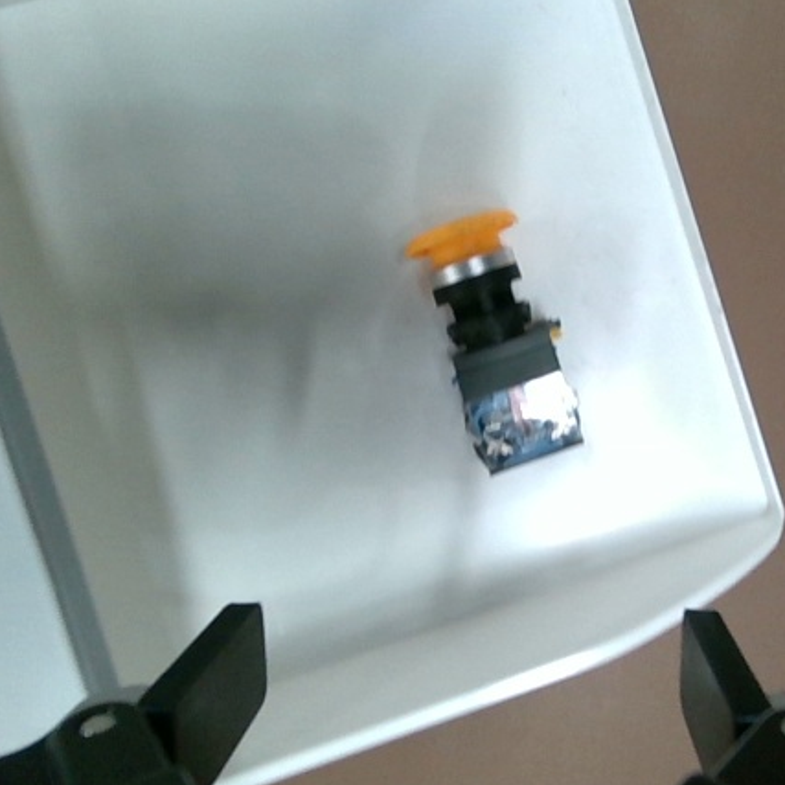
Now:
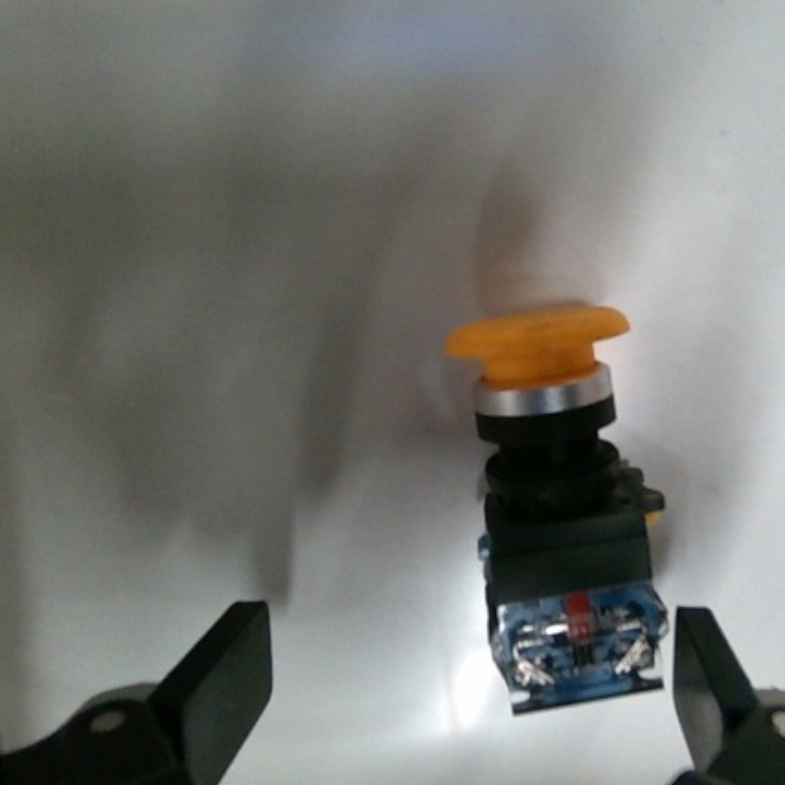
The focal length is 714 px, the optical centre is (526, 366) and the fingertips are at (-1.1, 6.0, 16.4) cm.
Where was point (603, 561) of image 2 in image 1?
[529, 365]
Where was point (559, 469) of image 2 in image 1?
[489, 311]
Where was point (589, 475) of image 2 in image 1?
[507, 311]
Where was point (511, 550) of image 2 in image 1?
[469, 368]
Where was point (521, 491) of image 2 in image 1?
[467, 329]
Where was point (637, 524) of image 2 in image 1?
[545, 338]
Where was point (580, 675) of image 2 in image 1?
[528, 442]
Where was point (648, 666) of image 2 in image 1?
[571, 431]
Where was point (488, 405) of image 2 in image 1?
[437, 280]
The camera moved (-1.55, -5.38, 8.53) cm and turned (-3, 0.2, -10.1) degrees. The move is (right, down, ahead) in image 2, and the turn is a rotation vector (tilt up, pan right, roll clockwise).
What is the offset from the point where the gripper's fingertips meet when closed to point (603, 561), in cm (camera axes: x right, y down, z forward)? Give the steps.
Same point in image 1: (529, 365)
Lens distortion: small
With the camera's turn undone = (529, 365) rotated by (3, -0.2, 10.1) degrees = (530, 328)
Disparity in y = 328 − 561 = -233 px
Pixels from centre = 328 − 366 = -38 px
Depth = (focal length × move down − pixels from centre × move ahead) / disparity = (714 × (-5.38) − (-38) × 8.53) / (-233) = (-3841.32 − (-324.14)) / (-233) = -3517.18 / (-233) = 15.1 cm
Right of the camera = (x − centre x) × depth / focal length = (603 − 526) × 15.1 / 714 = 1.6 cm
Down from the camera = (y − centre y) × depth / focal length = (561 − 366) × 15.1 / 714 = 4.1 cm
Offset = (right, down, depth) − fingertips = (1.6, 4.1, 15.1) − (-1.1, 6.0, 16.4) = (2.7, -1.9, -1.3) cm
Between the fingers? no
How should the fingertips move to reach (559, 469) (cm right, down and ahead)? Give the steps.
Same point in image 1: (489, 311)
Lens distortion: small
With the camera's turn undone = (489, 311) rotated by (3, -0.2, 10.1) degrees = (500, 267)
Disparity in y = 267 − 469 = -202 px
Pixels from centre = 267 − 366 = -99 px
Depth = (focal length × move down − pixels from centre × move ahead) / disparity = (714 × (-5.38) − (-99) × 8.53) / (-202) = (-3841.32 − (-844.47)) / (-202) = -2996.85 / (-202) = 14.8 cm
Right of the camera = (x − centre x) × depth / focal length = (559 − 526) × 14.8 / 714 = 0.7 cm
Down from the camera = (y − centre y) × depth / focal length = (469 − 366) × 14.8 / 714 = 2.1 cm
Offset = (right, down, depth) − fingertips = (0.7, 2.1, 14.8) − (-1.1, 6.0, 16.4) = (1.8, -3.9, -1.6) cm
Between the fingers? no
